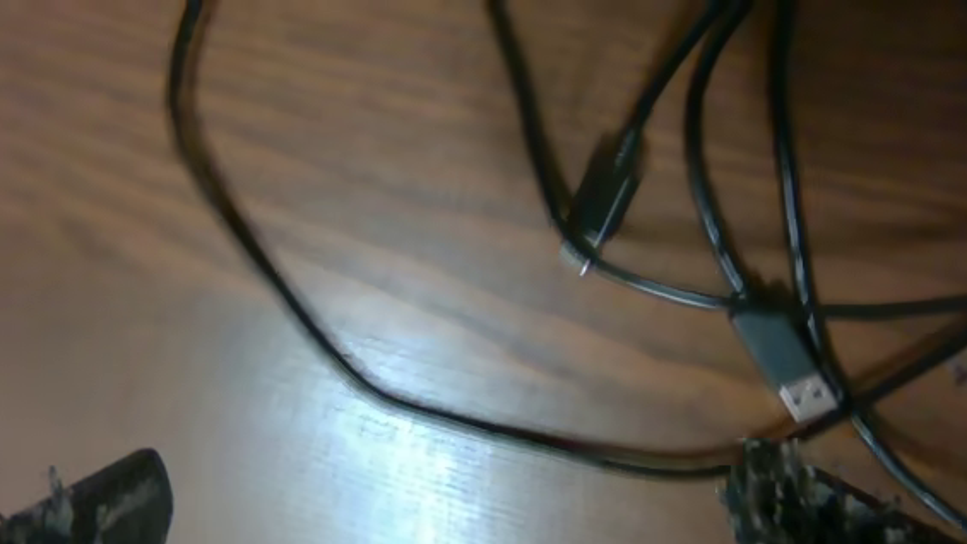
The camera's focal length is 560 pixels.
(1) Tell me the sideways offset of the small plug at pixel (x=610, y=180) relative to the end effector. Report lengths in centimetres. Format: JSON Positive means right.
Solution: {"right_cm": 5.2}
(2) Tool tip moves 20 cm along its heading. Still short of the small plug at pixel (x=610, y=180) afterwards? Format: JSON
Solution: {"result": false}
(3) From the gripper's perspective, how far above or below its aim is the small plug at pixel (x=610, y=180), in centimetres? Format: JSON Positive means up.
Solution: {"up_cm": 3.6}
